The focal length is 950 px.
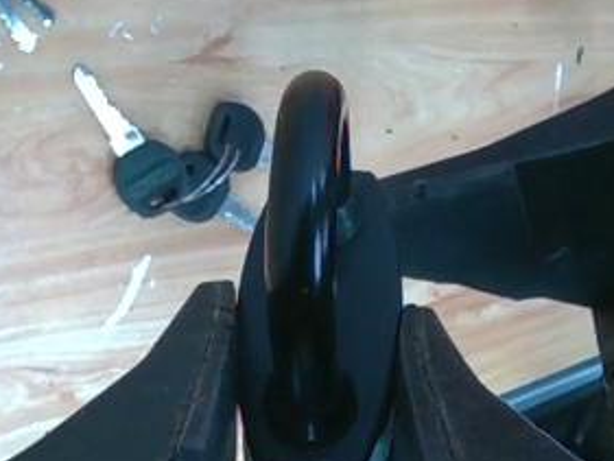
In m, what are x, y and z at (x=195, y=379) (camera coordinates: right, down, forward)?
(-0.012, 0.016, 0.106)

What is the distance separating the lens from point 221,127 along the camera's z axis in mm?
372

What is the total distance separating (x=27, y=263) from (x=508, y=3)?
263mm

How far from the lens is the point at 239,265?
401 millimetres

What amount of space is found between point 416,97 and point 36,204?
0.186 meters

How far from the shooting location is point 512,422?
95 mm

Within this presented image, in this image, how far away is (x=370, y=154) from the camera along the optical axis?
1.411 feet

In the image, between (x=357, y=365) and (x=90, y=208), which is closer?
(x=357, y=365)

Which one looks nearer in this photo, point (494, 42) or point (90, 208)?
point (90, 208)

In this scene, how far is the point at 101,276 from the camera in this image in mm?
363

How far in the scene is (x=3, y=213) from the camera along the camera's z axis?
0.332 m

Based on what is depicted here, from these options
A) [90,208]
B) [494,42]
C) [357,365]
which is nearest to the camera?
[357,365]

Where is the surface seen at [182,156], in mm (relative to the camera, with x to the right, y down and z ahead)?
(-48, -29, 365)

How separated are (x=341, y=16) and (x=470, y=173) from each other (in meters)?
0.226

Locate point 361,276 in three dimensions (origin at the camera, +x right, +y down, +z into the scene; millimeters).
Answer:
(8, 6, 130)

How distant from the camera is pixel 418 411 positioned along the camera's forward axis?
0.324 feet

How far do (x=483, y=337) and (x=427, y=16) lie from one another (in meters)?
0.183

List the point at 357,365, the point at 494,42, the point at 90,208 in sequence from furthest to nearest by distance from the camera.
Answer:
the point at 494,42 > the point at 90,208 > the point at 357,365

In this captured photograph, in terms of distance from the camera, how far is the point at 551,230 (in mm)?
197

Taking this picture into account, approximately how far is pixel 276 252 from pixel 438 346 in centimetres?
2.5

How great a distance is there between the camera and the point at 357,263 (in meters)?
0.131

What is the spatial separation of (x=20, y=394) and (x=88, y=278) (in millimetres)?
49
